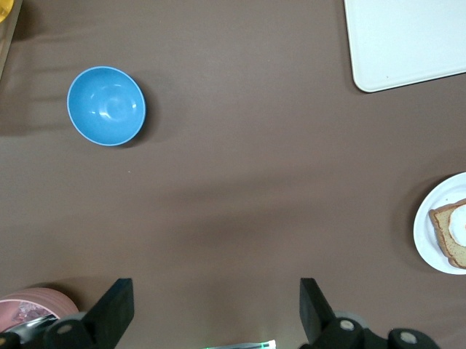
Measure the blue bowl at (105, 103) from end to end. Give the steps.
Actual span: about 13.8 cm
Opposite edges: (106, 66), (106, 145)
Apparent span = 145 - 66 = 79 px
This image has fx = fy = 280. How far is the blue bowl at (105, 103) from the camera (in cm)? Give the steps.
Depth = focal length * actual span / apparent span = 280 * 13.8 / 79 = 48.9 cm
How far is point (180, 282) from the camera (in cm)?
61.4
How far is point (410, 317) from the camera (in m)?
0.638
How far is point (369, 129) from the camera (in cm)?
55.1
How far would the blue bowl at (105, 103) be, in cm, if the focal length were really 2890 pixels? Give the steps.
Depth = focal length * actual span / apparent span = 2890 * 13.8 / 79 = 504.8 cm
